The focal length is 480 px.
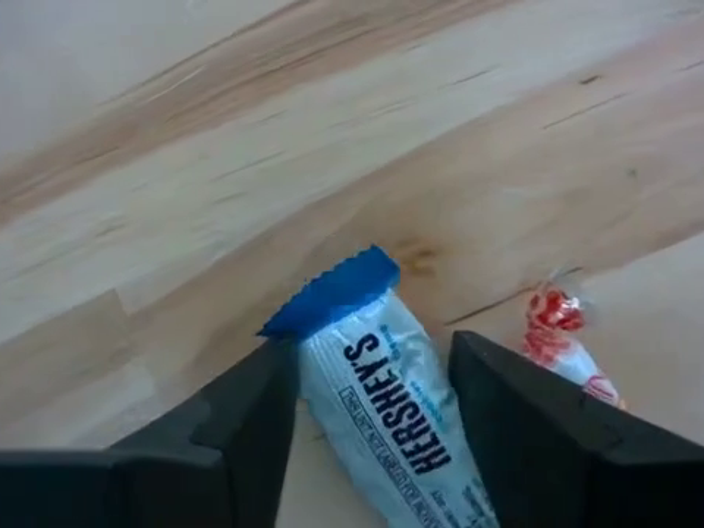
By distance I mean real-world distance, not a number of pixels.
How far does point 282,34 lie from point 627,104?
0.078 metres

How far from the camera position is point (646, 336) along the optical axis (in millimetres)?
105

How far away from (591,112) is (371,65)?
0.049m

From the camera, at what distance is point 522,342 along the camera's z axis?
0.349 ft

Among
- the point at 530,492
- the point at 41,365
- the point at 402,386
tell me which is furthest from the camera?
the point at 41,365

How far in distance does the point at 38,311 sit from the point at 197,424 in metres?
0.084

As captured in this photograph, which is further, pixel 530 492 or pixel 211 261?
pixel 211 261

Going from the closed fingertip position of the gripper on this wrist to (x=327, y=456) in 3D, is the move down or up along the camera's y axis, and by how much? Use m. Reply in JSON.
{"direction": "down", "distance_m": 0.026}

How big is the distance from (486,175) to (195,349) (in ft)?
0.263

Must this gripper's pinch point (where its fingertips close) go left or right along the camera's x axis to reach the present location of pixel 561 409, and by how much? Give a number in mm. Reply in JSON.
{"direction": "right", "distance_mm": 24}

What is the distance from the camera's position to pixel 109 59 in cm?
11.5

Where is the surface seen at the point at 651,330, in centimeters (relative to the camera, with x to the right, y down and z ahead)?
(6.5, 1.5, 10.5)

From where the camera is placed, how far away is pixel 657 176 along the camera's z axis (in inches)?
4.09

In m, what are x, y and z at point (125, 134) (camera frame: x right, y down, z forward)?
(-0.056, -0.032, 0.115)

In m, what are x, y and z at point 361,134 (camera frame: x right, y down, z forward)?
(0.002, -0.030, 0.110)

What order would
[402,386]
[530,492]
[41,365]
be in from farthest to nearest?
1. [41,365]
2. [402,386]
3. [530,492]

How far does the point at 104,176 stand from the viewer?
0.382 ft

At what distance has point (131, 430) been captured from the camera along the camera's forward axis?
0.118 m

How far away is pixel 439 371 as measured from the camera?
0.333 ft

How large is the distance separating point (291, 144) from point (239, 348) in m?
0.050

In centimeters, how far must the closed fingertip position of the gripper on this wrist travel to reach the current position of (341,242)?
2.6

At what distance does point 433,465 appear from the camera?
3.86 inches

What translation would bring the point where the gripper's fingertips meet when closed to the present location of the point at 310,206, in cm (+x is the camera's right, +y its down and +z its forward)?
(-1.6, -3.4, 0.2)

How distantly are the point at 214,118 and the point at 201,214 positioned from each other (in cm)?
2.3

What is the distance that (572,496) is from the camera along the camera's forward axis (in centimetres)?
6.3

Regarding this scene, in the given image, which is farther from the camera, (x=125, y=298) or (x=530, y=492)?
(x=125, y=298)
